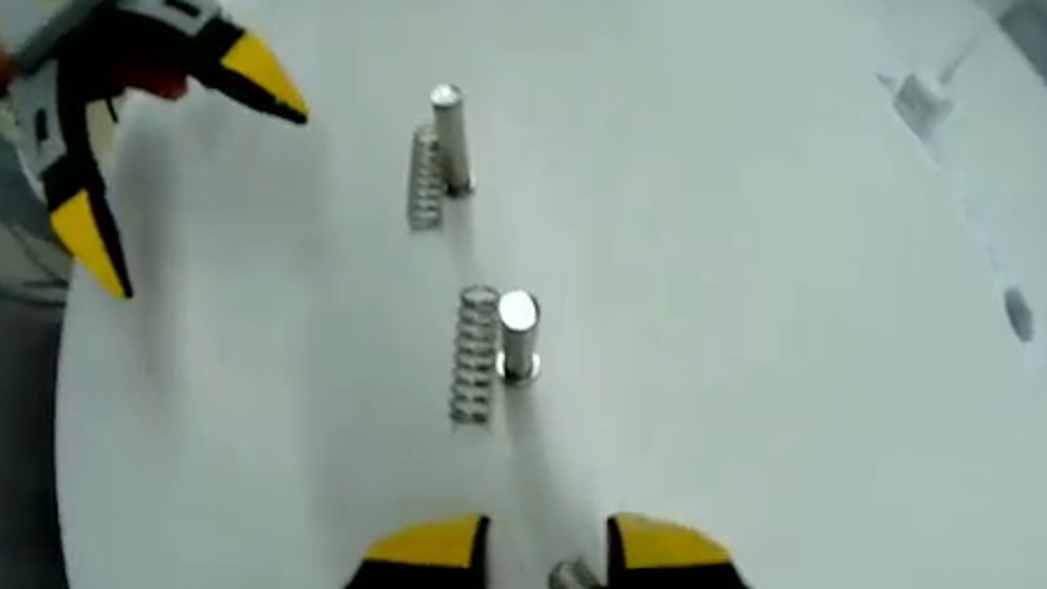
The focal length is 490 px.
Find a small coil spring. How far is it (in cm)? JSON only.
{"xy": [478, 329], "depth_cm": 19.4}
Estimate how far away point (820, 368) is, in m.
0.20
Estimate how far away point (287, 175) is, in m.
0.22
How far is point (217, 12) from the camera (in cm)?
15.3
